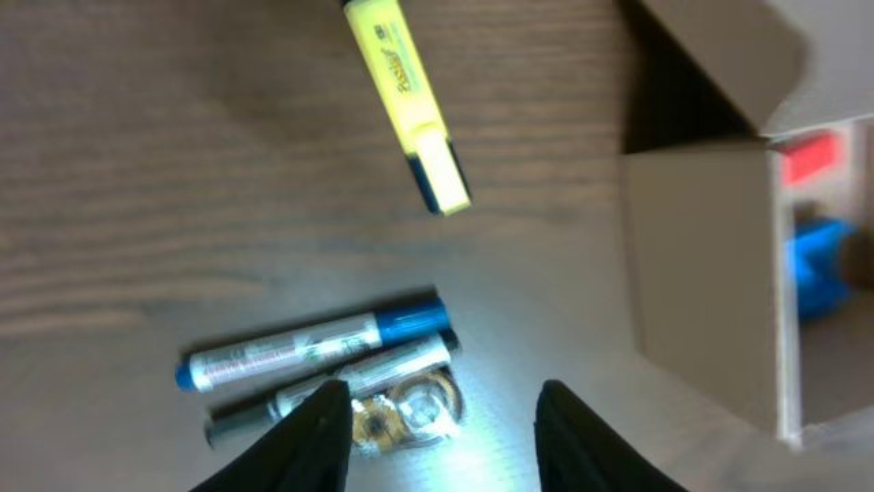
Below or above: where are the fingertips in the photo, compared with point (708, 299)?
In the photo, the fingertips are below point (708, 299).
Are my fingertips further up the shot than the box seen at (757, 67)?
No.
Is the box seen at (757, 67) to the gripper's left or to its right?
Confirmed: right.
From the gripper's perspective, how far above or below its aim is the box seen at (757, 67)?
Looks like 6.0 cm up.
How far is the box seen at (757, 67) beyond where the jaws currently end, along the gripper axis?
10.8 cm forward.
